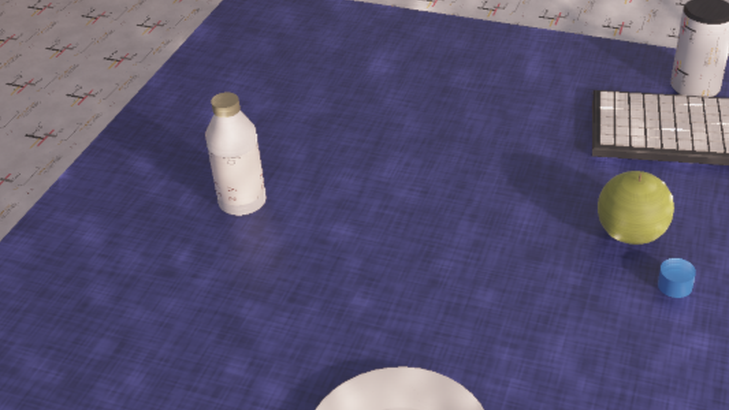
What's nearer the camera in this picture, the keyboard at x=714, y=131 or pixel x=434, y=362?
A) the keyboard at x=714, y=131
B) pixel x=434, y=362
B
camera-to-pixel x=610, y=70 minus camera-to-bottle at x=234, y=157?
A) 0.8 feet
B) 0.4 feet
A
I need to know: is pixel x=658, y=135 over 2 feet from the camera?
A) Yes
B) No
A
